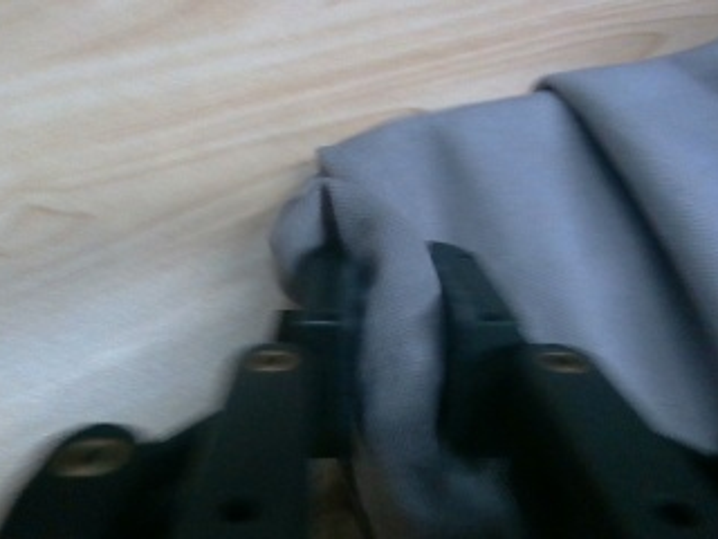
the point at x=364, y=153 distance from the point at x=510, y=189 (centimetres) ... 3.3
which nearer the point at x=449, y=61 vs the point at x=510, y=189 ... point at x=510, y=189
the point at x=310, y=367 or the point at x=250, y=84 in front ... point at x=310, y=367
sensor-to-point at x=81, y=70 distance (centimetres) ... 12.5
